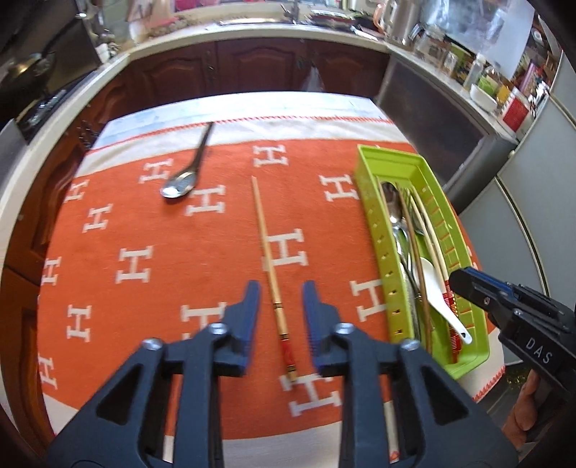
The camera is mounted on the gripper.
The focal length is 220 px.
Input: Compared with the metal spoon at <183, 181>, is the orange cloth at <179, 273> closer to the camera?
A) Yes
B) No
Output: A
Input: Camera distance of the single wooden chopstick at <268, 252>?
A) 2.28 meters
B) 1.06 meters
C) 0.23 meters
D) 0.49 meters
Output: C
Input: Depth reading at point <132, 95>?
A) 0.18 meters
B) 0.33 meters
C) 0.61 meters
D) 1.11 meters
Output: C
Input: Is point <341, 138> nearer than 0.7 meters to the camera or not?
A) Yes
B) No
Output: A
